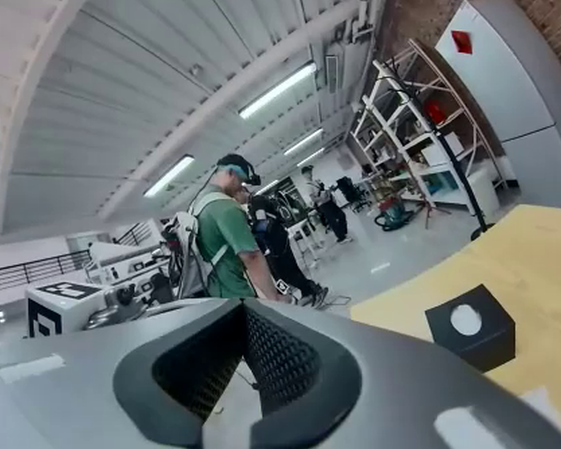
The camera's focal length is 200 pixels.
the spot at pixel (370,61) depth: 2.70 m
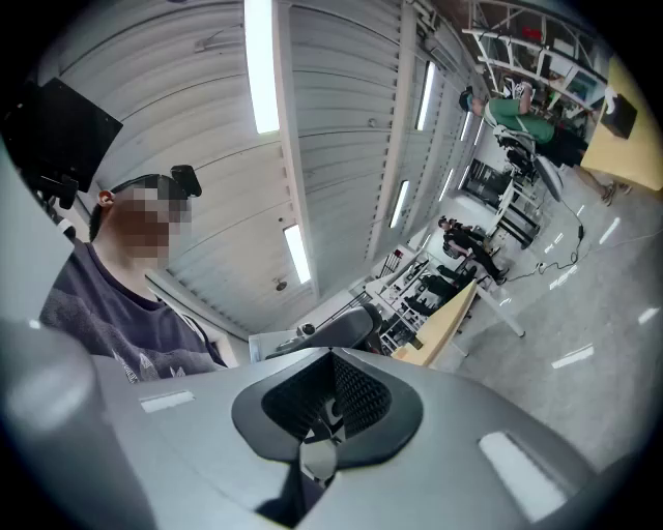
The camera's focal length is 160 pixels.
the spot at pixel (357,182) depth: 2.44 m
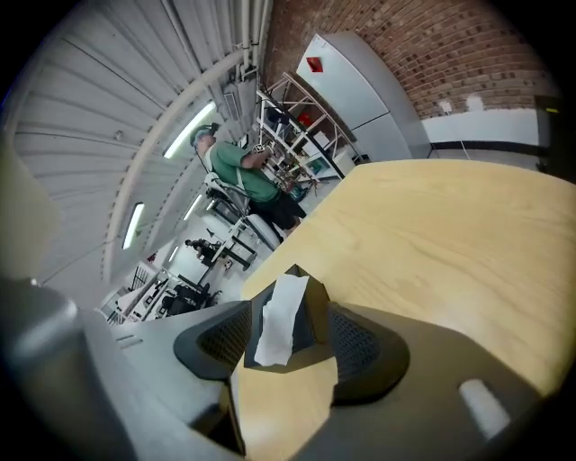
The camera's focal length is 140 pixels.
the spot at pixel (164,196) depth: 2.91 m
